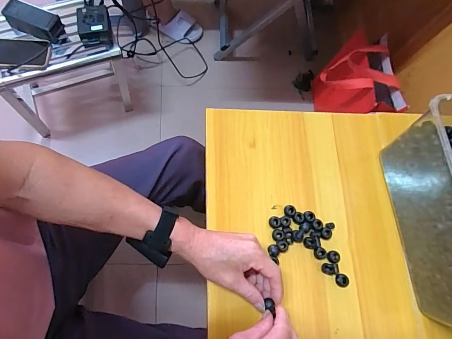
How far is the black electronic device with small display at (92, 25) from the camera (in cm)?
76.8
